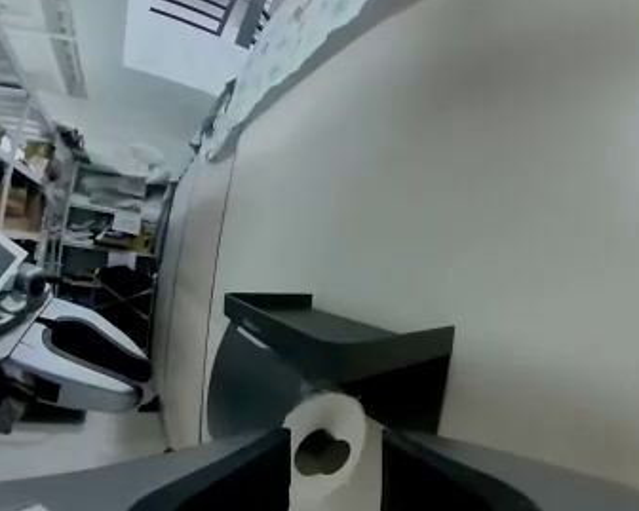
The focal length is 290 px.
From the camera's viewpoint, the closer of pixel (x=191, y=468) and the holder at (x=341, y=348) is pixel (x=191, y=468).
The picture puts pixel (x=312, y=367) at a depth of 13 cm.
From where the picture was taken, pixel (x=360, y=42) is about 34 cm away.
The distance from the camera to pixel (x=172, y=339) is 132 cm.
A string stretched from the holder at (x=341, y=348) to pixel (x=191, y=468) would measure 8 cm.
Comparing pixel (x=527, y=392) and pixel (x=356, y=109), the smaller distance from the camera belongs to pixel (x=527, y=392).
From the viewpoint of this photo, pixel (x=497, y=321) is 15 cm away.
